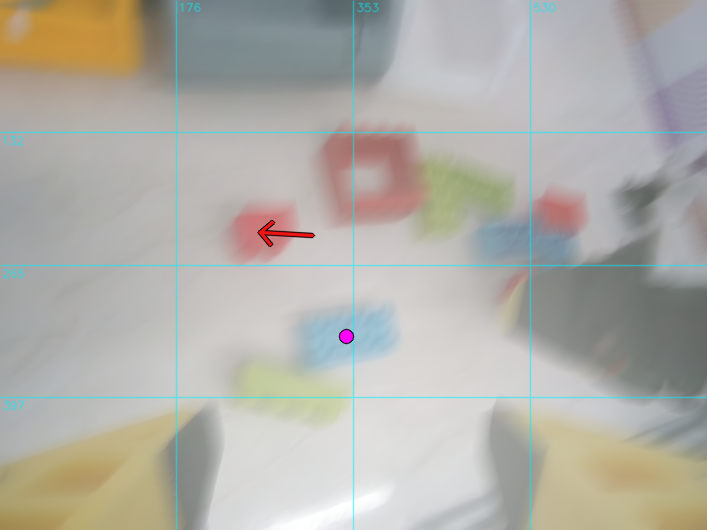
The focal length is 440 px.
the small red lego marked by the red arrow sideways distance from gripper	5 cm to the left.
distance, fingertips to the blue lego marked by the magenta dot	19 cm.
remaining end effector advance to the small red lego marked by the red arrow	17 cm.
